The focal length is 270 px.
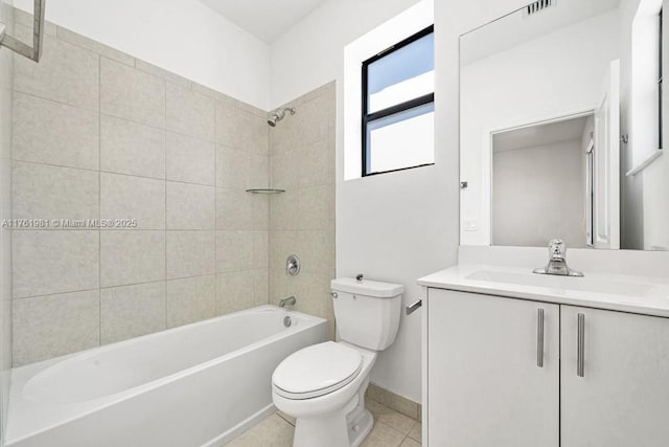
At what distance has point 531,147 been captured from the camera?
1216mm

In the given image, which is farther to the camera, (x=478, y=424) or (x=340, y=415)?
(x=340, y=415)

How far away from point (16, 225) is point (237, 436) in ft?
4.77

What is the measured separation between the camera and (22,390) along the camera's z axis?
1120mm

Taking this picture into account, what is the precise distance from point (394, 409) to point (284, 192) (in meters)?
1.68

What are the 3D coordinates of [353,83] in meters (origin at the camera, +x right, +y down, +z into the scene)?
(0.14, -1.00, 1.95)

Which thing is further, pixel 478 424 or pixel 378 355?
pixel 378 355

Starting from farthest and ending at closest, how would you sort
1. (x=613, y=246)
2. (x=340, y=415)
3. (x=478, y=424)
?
(x=340, y=415), (x=613, y=246), (x=478, y=424)

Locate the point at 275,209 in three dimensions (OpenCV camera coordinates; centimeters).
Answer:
(-50, -12, 233)

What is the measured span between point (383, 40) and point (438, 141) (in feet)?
2.89

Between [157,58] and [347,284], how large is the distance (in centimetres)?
184

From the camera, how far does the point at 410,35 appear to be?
5.89 feet

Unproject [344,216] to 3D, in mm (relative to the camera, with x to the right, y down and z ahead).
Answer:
(67, -50, 1862)

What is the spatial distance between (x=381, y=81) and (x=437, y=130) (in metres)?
0.79

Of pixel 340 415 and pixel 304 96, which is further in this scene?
pixel 304 96

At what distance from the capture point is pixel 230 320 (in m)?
2.00

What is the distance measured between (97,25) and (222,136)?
84 centimetres

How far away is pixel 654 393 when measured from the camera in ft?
2.02

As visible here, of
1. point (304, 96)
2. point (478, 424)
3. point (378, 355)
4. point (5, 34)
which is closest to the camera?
point (5, 34)

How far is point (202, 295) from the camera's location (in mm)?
1931

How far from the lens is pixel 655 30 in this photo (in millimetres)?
953

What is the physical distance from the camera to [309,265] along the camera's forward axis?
2070 millimetres

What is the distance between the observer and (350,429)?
1.39 meters
